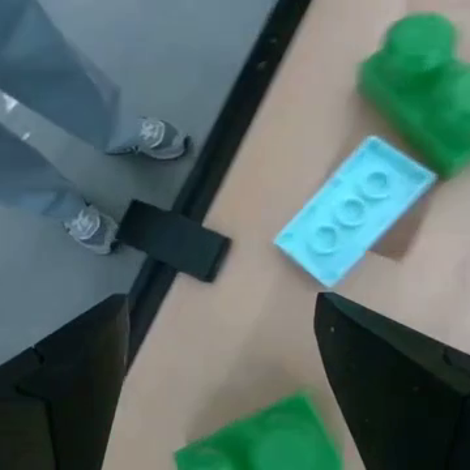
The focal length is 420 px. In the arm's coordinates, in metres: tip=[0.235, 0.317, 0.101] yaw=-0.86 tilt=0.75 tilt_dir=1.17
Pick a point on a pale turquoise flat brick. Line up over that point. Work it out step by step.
Pale turquoise flat brick: pixel (357, 212)
Where the gripper would land: (281, 335)
Offset right in the picture ≈ 0.037 m
Offset up in the picture ≈ 0.050 m
Picture right, in the arm's axes = (cos(yaw), sin(yaw)) = (cos(-0.86), sin(-0.86)) = (0.652, -0.758)
Picture up, in the arm's axes = (-sin(yaw), cos(yaw)) = (0.758, 0.652)
Move = offset right × picture right + offset up × picture up = 0.037 × (0.652, -0.758) + 0.050 × (0.758, 0.652) = (0.062, 0.005) m
Goal = tip + move = (0.235, 0.317) + (0.062, 0.005) = (0.297, 0.322) m
Length of the move = √(0.062² + 0.005²) = 0.062 m
Lined up before the move (within 0.02 m)? 0.062 ≥ 0.02, so no
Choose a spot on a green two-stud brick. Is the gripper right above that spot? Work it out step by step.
Green two-stud brick: pixel (441, 89)
Where the gripper would land: (281, 335)
Offset right in the picture ≈ 0.072 m
Offset up in the picture ≈ 0.087 m
Picture right, in the arm's axes = (cos(yaw), sin(yaw)) = (cos(-0.86), sin(-0.86)) = (0.652, -0.758)
Picture up, in the arm's axes = (-sin(yaw), cos(yaw)) = (0.758, 0.652)
Move = offset right × picture right + offset up × picture up = 0.072 × (0.652, -0.758) + 0.087 × (0.758, 0.652) = (0.113, 0.002) m
Goal = tip + move = (0.235, 0.317) + (0.113, 0.002) = (0.348, 0.319) m
Length of the move = √(0.113² + 0.002²) = 0.113 m
Lined up (within 0.02 m)? 0.113 ≥ 0.02, so no
